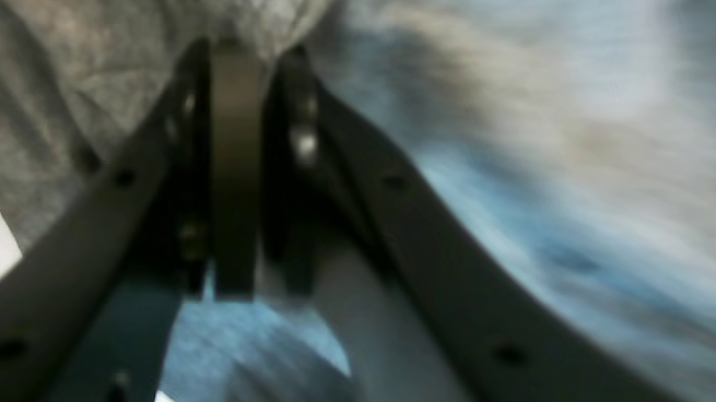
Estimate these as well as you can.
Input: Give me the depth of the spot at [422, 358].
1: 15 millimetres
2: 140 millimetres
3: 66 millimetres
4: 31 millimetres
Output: 3: 66 millimetres
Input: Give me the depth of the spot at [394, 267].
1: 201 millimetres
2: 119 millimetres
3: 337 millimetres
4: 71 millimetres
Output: 4: 71 millimetres
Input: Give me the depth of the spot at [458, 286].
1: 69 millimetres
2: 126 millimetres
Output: 1: 69 millimetres
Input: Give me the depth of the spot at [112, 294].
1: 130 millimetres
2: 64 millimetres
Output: 2: 64 millimetres
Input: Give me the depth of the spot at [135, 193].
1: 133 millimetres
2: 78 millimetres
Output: 2: 78 millimetres
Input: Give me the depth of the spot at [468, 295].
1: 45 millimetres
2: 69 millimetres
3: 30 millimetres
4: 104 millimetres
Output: 2: 69 millimetres
